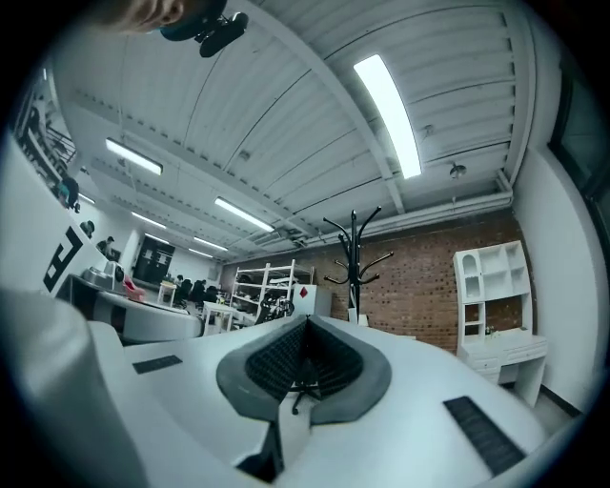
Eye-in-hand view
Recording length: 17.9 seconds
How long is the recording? The recording is 17.9 seconds long.
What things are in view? A black coat rack, a white desk with shelves, a brick wall, white shelving, ceiling lights and a gripper with dark padded jaws.
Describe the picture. A wide-angle camera looks past a pale gripper into a large room with a white ribbed ceiling, long lights, a brick wall, a coat rack and some people in the background.
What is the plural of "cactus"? Cacti or cactuses.
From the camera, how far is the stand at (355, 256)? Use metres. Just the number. 0.66
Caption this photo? A fisheye view of a workshop with a black coat rack and a white hutch desk by a brick wall.
